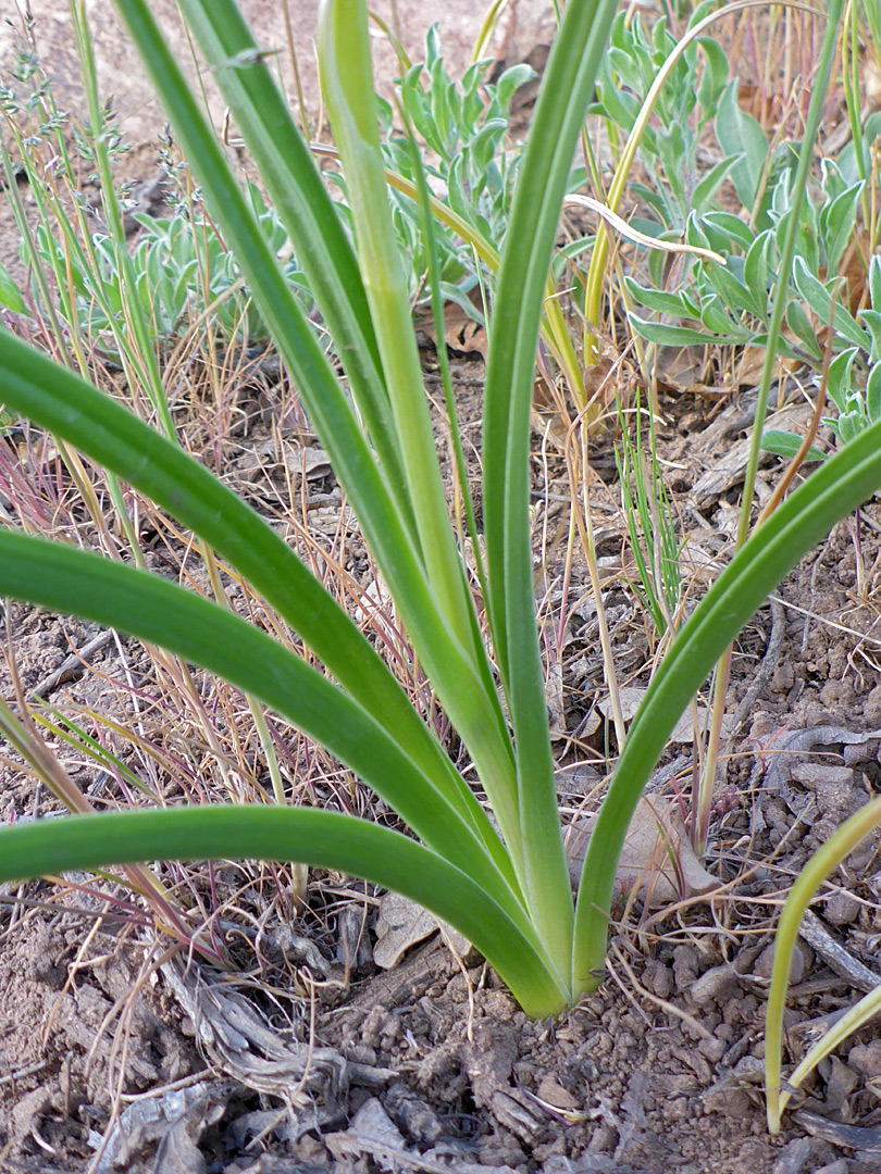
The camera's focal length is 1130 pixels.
Looking at this photo, what's the depth of the small green plant sprout at pixel (648, 524) in mm? Answer: 354
Say the depth of point (347, 720). Give it in mm. Answer: 246
Point (370, 173) further away than point (684, 890)? Answer yes or no. Answer: no
Need depth of point (88, 425) from the camera. Give it in mm. Answer: 229
Distance, point (684, 890) to the small green plant sprout at pixel (648, 524) in mm? Answer: 111
I'd like to know the distance between point (88, 425) and point (347, 720). Give it in mm. Answer: 82
